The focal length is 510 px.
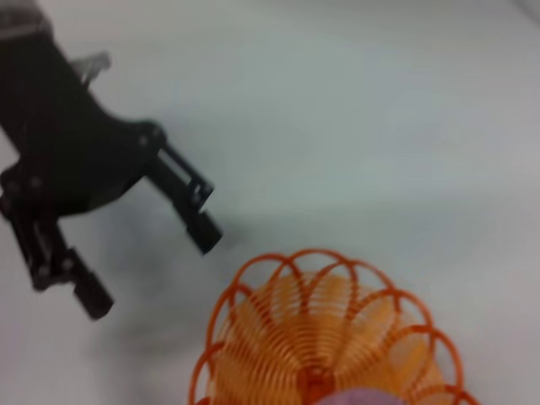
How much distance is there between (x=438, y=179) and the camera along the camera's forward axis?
1.253 feet

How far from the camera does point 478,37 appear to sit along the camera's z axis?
533mm

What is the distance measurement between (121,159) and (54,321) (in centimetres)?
11.2

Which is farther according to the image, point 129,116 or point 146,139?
point 129,116

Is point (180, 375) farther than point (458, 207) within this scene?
No

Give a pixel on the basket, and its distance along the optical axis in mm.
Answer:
(278, 314), 274 mm

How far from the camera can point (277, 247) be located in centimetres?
33.2

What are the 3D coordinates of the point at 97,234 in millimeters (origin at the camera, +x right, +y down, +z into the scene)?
(-116, 20, 335)

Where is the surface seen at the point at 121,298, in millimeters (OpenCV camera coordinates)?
(-90, 56, 303)

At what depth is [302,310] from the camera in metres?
0.278

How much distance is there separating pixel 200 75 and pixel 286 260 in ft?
0.836

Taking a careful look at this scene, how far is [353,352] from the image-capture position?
26.8 centimetres

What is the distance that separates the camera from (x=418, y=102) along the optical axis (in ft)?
1.475

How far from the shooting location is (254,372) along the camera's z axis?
25.6 centimetres

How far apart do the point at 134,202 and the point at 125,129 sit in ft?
0.369

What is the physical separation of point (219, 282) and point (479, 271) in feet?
0.535

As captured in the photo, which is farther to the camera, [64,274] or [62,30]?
[62,30]

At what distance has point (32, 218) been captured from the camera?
226mm
